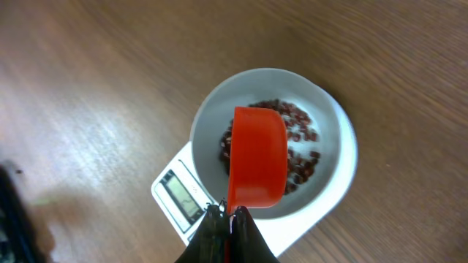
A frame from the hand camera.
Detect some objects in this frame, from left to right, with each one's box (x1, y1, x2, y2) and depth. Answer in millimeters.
1. white digital kitchen scale: [151, 94, 358, 256], 278 mm
2. white bowl: [190, 68, 341, 219], 219 mm
3. brown bean: [284, 182, 297, 194], 211 mm
4. brown bean: [303, 168, 314, 178], 209 mm

